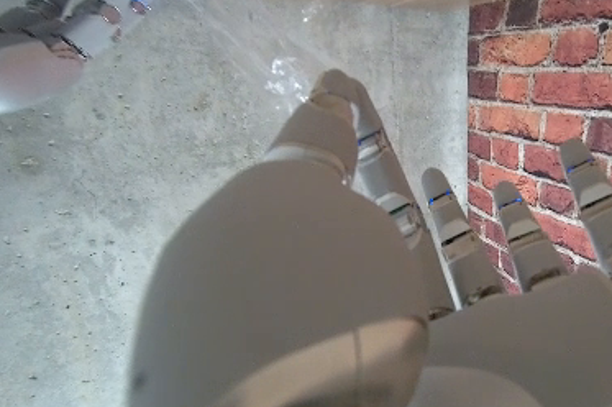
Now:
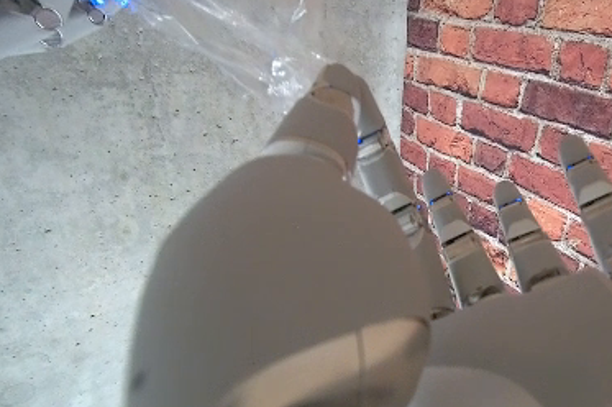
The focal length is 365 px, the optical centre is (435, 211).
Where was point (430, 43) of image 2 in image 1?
[490, 92]
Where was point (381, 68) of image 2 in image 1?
[445, 120]
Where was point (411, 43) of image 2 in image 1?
[471, 95]
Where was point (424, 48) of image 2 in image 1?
[484, 98]
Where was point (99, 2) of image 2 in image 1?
moved
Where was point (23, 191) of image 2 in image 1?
[153, 257]
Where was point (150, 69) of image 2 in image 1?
[249, 146]
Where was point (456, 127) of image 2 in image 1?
[519, 170]
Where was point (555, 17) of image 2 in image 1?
out of view
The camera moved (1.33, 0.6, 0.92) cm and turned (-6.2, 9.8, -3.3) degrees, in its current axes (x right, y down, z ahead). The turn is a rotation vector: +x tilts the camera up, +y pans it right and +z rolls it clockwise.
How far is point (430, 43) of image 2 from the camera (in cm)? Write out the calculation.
Same point in image 1: (490, 92)
Lens distortion: small, but non-square pixels can throw off triangulation
Estimated depth: about 83.0 cm
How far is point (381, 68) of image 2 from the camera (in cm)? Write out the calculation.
Same point in image 1: (445, 120)
Lens distortion: small, but non-square pixels can throw off triangulation
Estimated depth: about 97.7 cm
